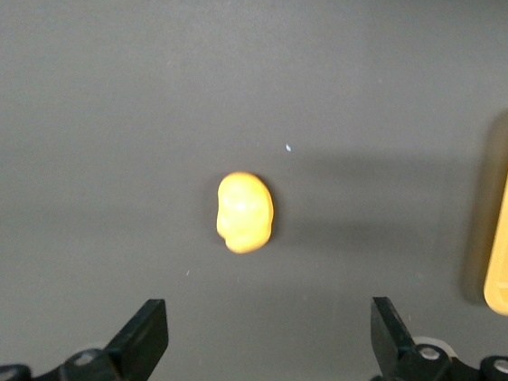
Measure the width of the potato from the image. 2.5 inches
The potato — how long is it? 3.7 inches
